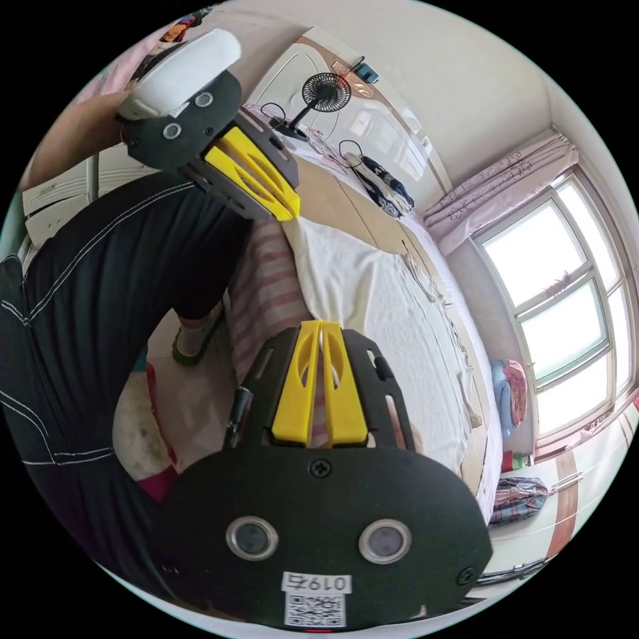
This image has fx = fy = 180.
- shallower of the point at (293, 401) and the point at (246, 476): the point at (246, 476)
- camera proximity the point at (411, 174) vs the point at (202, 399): the point at (202, 399)
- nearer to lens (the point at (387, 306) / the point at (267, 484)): the point at (267, 484)
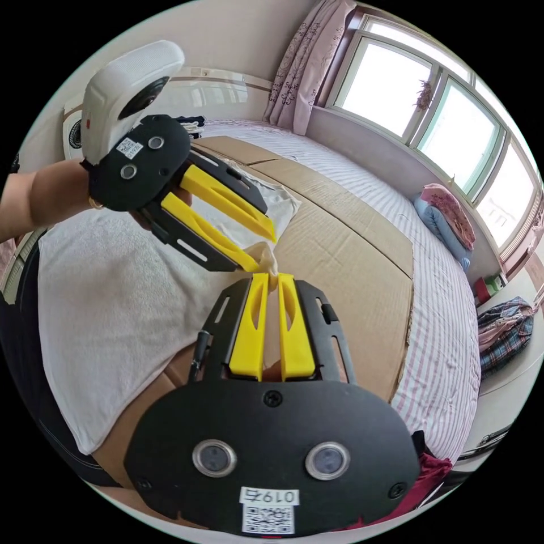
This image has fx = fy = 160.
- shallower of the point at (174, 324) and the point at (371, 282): the point at (174, 324)
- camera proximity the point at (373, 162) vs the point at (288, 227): the point at (288, 227)
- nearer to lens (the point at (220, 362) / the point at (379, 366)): the point at (220, 362)
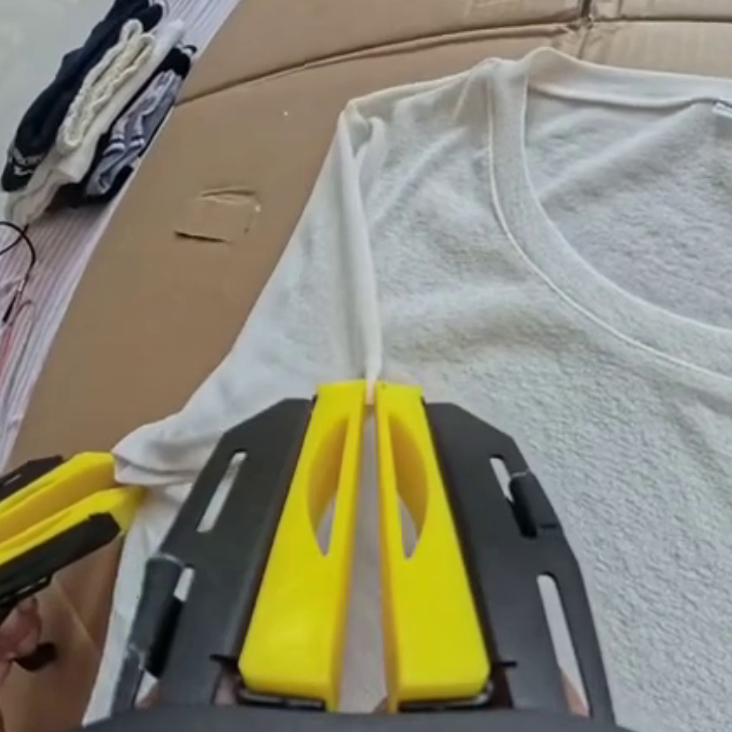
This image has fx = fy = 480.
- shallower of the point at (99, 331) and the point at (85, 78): the point at (99, 331)
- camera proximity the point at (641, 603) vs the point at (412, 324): the point at (641, 603)
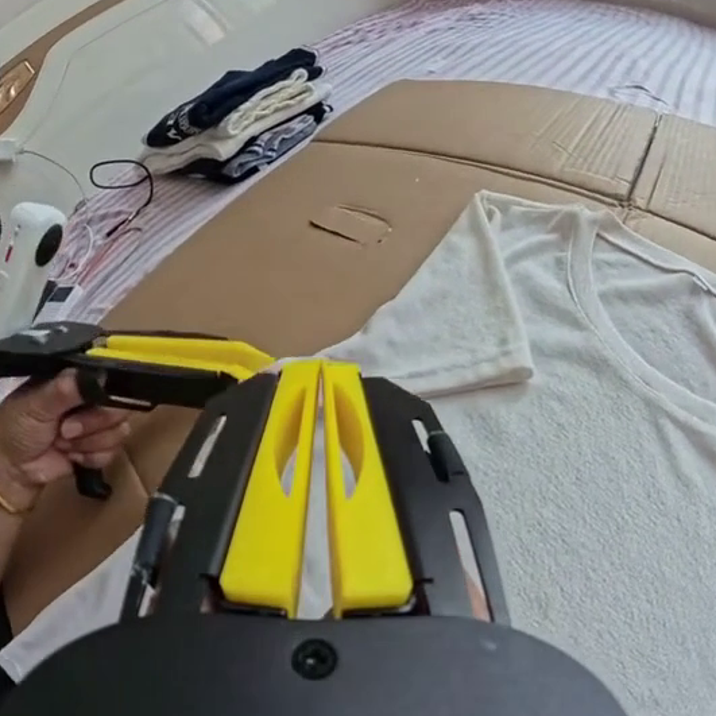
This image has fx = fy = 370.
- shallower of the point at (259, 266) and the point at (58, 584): the point at (58, 584)
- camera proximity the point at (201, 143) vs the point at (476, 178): the point at (476, 178)
